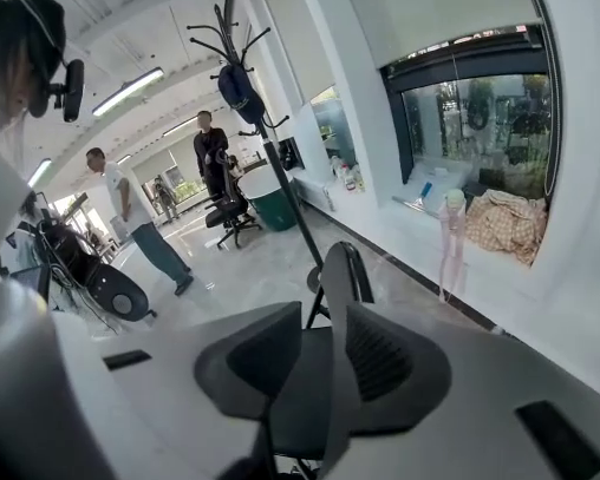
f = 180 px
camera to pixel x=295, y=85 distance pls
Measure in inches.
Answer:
49.1 in.
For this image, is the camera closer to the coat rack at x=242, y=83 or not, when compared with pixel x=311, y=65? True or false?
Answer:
True.
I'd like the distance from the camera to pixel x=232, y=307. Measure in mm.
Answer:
1448 mm.
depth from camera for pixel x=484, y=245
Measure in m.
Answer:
0.459 m.
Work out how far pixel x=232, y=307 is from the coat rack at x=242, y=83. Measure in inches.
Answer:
60.5 in.
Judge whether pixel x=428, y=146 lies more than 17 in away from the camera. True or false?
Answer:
True.
